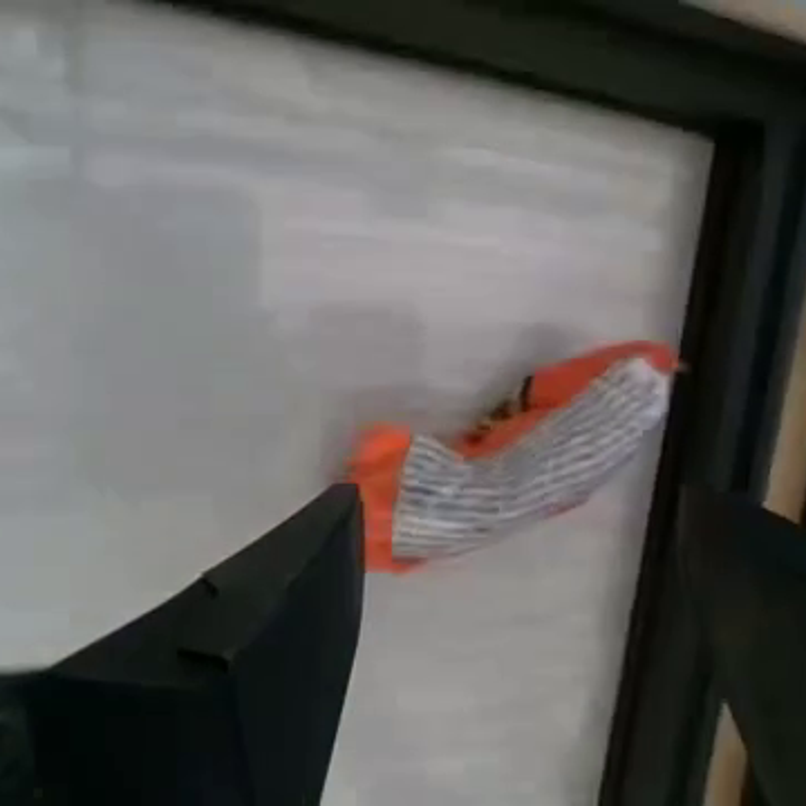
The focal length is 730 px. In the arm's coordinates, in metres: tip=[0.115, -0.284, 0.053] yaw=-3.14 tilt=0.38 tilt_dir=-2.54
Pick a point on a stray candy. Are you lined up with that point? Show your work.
Stray candy: at (511, 457)
Where the gripper would land: (444, 461)
Error right in the image: about 0.014 m
Error up in the image: about 0.000 m
Image right, in the arm's axes = (cos(yaw), sin(yaw)) = (cos(-3.14), sin(-3.14)) = (-1.000, -0.002)
Image up, in the arm's axes = (-sin(yaw), cos(yaw)) = (0.002, -1.000)
Move = error right * image right + error up * image up = 0.014 * (-1.000, -0.002) + 0.000 * (0.002, -1.000) = (-0.014, 0.000) m
Goal = tip + move = (0.115, -0.284) + (-0.014, 0.000) = (0.101, -0.284) m
Distance to move = sqrt((-0.014)^2 + 0.000^2) = 0.014 m
Lined up (within 0.02 m)? 0.014 < 0.02, so yes
